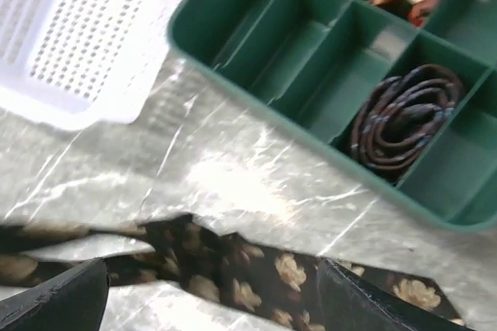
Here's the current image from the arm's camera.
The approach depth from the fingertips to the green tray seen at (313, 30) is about 307 mm.
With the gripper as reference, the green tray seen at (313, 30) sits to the right.
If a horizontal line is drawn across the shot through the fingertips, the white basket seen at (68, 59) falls above it.
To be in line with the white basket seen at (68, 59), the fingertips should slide 191 mm to the left.
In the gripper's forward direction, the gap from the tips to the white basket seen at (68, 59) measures 371 mm.
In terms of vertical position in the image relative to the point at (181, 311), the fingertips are further up.
